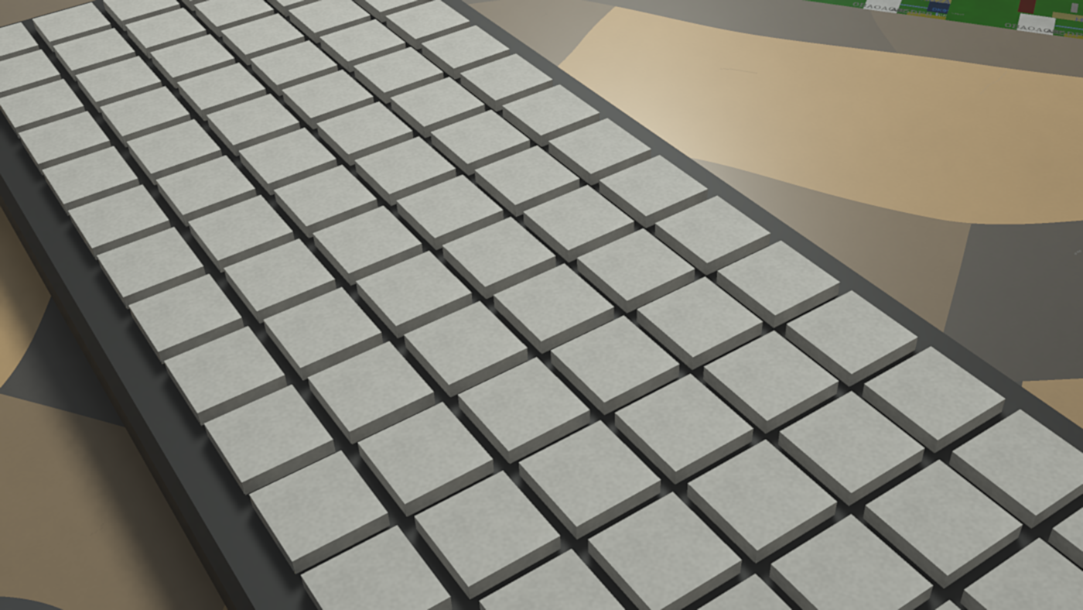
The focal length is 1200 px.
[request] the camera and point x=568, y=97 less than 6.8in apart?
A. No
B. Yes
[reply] A. No
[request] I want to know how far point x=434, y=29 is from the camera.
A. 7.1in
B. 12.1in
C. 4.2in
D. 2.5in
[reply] B. 12.1in
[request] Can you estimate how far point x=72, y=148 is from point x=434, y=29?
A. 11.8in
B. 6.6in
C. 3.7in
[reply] C. 3.7in
